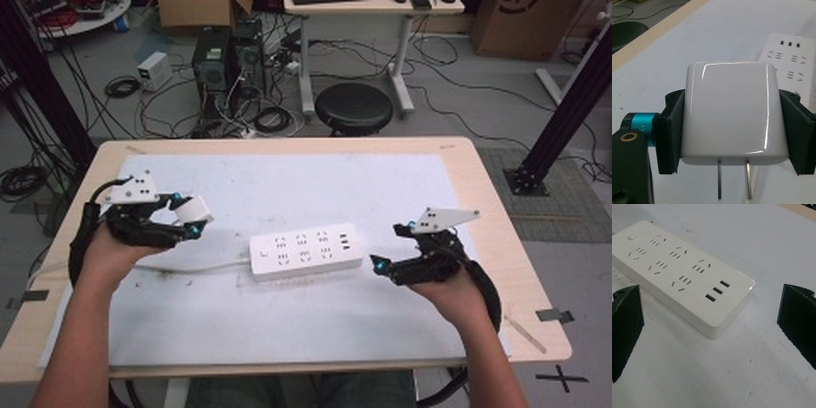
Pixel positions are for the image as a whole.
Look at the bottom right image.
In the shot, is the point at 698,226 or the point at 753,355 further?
the point at 698,226

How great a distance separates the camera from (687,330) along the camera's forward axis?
0.217 m

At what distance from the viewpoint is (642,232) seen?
10.62 inches

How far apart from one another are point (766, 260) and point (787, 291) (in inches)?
8.12

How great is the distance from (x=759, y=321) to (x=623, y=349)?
18.1 centimetres

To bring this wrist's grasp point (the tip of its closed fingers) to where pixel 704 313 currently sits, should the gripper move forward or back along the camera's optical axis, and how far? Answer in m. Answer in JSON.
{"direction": "forward", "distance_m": 0.087}

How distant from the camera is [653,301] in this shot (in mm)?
236

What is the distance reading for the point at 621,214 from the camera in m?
0.348

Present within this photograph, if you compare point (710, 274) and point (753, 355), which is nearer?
point (753, 355)

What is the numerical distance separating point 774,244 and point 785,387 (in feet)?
0.753

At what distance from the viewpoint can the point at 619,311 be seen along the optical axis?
0.267 feet

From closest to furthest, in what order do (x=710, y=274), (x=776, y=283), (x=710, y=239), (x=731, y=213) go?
(x=710, y=274)
(x=776, y=283)
(x=710, y=239)
(x=731, y=213)

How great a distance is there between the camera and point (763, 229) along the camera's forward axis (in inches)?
13.61

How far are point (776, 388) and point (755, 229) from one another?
27.2 centimetres

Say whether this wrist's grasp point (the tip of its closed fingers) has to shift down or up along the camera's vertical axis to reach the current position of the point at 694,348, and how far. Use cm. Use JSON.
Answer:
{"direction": "down", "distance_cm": 3.9}

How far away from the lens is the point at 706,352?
0.671ft

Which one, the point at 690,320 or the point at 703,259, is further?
the point at 703,259

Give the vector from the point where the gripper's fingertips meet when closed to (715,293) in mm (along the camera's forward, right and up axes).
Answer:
(102, 3, 23)

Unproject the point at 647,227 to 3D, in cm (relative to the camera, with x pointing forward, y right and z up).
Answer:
(27.8, -10.4, 12.3)

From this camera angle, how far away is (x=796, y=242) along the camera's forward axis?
32.8 cm

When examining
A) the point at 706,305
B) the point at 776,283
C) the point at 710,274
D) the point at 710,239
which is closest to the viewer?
the point at 706,305

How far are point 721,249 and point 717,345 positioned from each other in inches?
6.62

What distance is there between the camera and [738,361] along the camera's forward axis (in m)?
0.202

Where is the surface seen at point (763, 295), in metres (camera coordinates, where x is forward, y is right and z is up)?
(0.259, 0.066, 0.014)

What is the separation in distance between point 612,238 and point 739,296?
0.203 meters

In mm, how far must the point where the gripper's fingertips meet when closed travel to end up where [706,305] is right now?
93

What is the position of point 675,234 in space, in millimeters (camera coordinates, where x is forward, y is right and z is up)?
(321, -69, 127)
